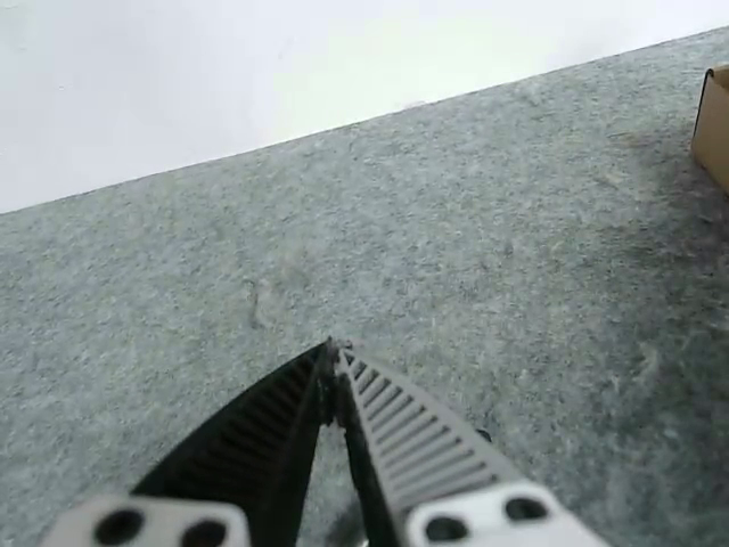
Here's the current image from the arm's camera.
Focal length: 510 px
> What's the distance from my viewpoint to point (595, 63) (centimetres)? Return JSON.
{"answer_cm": 42.1}
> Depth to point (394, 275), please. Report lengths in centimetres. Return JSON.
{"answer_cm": 29.5}
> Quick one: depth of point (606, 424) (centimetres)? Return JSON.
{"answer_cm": 20.1}
